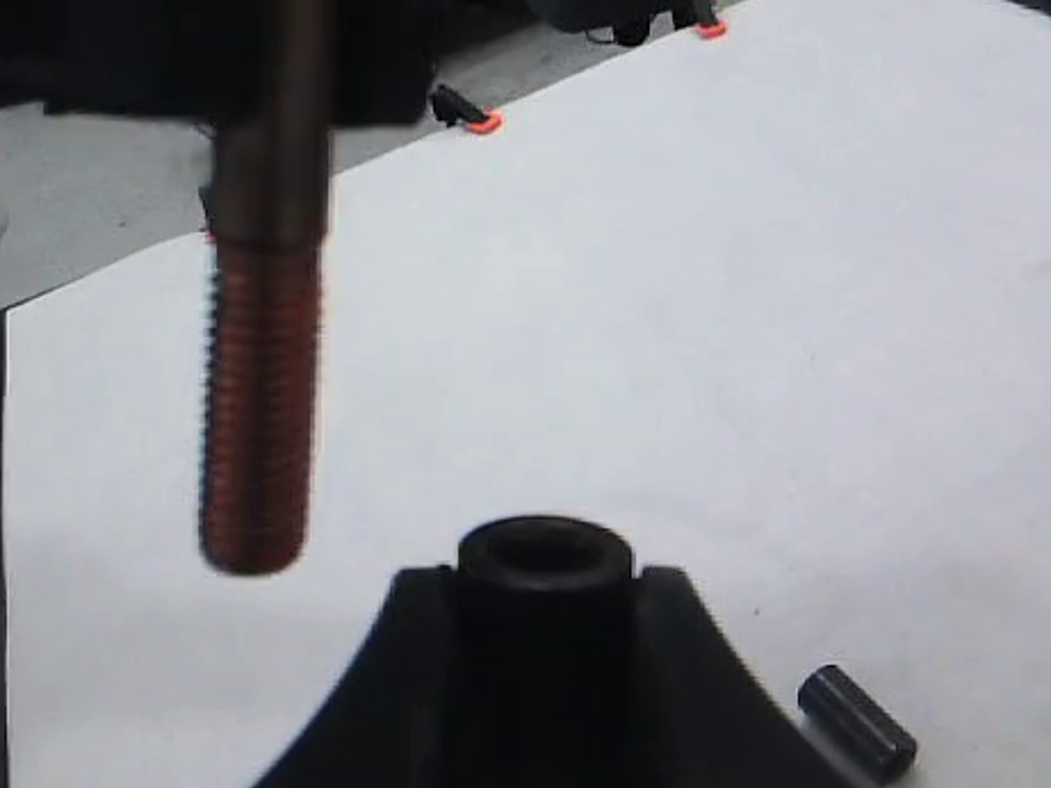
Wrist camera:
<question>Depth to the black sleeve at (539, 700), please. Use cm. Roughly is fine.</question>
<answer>10</answer>
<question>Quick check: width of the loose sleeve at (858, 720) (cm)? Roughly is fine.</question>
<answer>2</answer>
